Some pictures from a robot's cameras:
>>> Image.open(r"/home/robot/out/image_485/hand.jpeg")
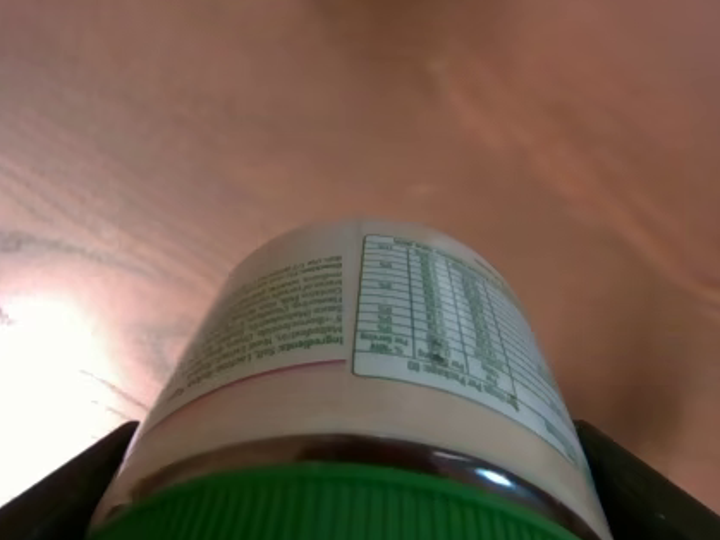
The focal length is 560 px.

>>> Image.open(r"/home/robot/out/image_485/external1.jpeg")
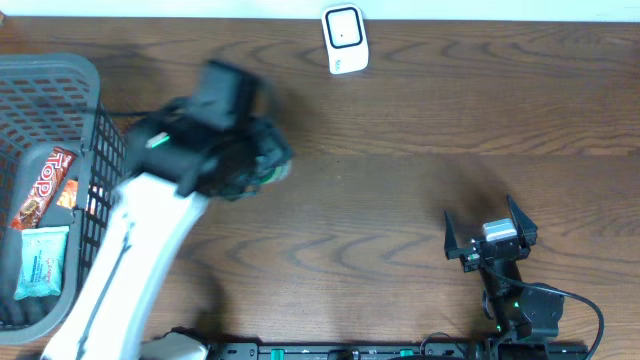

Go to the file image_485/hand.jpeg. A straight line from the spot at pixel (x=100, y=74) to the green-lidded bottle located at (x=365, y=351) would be 0.286 metres long.
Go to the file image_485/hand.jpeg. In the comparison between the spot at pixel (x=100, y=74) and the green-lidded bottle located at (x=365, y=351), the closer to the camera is the green-lidded bottle located at (x=365, y=351).
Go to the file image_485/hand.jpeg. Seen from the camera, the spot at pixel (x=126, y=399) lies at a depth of 0.347 metres.
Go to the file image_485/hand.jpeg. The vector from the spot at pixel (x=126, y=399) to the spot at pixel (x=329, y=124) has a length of 0.213 metres.
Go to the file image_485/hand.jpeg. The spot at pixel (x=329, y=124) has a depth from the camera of 0.341 metres.
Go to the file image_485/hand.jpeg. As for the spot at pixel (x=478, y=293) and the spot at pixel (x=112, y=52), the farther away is the spot at pixel (x=112, y=52).
